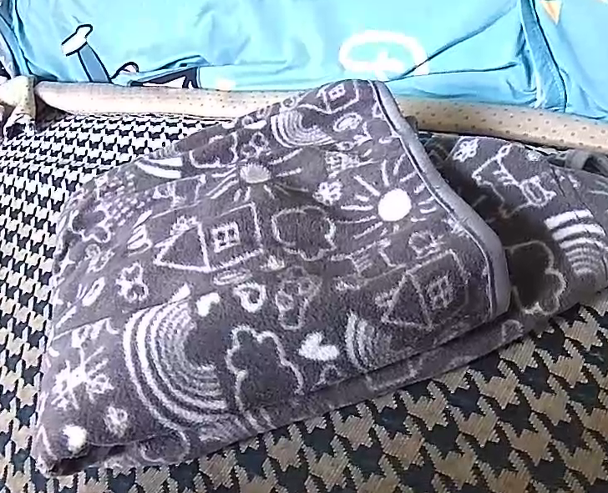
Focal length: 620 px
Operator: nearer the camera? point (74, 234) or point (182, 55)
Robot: point (74, 234)
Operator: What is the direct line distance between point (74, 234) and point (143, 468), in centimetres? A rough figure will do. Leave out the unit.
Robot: 14
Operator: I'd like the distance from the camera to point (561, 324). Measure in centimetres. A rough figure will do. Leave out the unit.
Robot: 28
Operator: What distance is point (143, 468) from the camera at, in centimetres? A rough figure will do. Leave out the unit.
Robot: 28
